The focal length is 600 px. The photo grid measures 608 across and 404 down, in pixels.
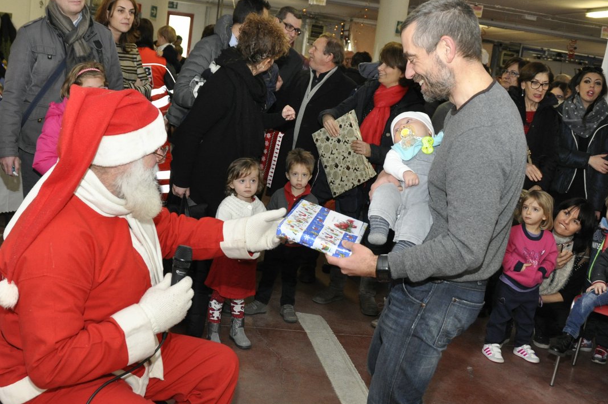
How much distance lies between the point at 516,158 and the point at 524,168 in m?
0.05

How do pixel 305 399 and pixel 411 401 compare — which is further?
pixel 305 399

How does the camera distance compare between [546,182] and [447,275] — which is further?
[546,182]

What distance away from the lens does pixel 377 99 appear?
189 inches

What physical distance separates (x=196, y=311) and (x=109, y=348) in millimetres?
1868

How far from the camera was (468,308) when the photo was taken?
7.20ft

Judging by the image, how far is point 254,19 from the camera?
11.7 ft

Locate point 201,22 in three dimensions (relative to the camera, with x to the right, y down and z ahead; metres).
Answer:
(-3.66, -6.40, 21.13)

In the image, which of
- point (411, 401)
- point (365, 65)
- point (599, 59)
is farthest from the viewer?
point (599, 59)

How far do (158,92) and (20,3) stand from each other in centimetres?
903

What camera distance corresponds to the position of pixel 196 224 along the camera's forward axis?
260 cm

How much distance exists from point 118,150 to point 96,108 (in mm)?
154

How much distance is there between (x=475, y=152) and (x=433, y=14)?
485 millimetres

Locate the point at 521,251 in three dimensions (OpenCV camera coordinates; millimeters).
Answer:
(1612, 369, 4552)

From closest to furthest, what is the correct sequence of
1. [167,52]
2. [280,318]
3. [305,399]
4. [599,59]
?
[305,399] → [280,318] → [167,52] → [599,59]

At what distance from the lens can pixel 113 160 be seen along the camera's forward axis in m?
1.97

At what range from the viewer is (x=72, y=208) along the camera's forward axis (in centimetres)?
194

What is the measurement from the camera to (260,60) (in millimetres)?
3594

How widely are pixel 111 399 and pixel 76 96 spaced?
3.29 ft

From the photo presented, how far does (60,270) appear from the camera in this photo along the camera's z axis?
180 cm

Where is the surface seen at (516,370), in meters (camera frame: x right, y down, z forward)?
(1.56, 1.24, 4.49)

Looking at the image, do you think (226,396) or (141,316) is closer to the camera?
(141,316)

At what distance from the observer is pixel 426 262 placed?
2.03 meters
